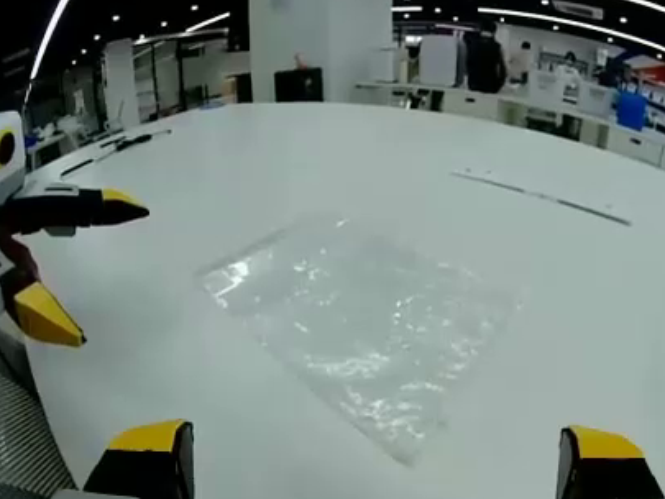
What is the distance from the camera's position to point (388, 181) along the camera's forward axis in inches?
19.01

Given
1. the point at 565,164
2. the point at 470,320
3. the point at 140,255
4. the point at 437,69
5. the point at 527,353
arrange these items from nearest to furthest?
1. the point at 527,353
2. the point at 470,320
3. the point at 140,255
4. the point at 565,164
5. the point at 437,69

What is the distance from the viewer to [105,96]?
12.978ft

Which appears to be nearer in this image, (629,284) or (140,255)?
(629,284)

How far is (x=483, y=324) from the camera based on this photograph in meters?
0.228

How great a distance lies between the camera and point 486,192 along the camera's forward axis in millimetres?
442

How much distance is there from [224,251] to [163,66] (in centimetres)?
559.7

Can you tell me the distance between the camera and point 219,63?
4636 mm

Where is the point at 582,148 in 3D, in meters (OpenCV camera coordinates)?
(0.681, -0.291, 0.752)

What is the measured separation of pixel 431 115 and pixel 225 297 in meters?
0.966

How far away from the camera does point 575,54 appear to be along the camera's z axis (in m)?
3.473

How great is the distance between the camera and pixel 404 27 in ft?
13.664

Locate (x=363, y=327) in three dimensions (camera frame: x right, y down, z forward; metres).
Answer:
(0.021, 0.054, 0.235)

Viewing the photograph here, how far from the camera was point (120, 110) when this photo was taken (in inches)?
164.50

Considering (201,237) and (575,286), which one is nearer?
(575,286)

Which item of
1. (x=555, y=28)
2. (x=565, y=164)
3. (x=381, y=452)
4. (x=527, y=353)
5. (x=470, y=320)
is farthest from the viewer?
(x=555, y=28)

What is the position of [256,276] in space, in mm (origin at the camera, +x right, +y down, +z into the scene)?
(-66, 23, 296)

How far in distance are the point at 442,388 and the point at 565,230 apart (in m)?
0.284

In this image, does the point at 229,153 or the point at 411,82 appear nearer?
the point at 229,153

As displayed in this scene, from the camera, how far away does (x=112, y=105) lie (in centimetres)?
408.1

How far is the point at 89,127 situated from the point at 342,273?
545.6 cm

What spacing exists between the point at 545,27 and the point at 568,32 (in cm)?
36.1

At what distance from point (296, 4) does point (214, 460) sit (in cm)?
267.3
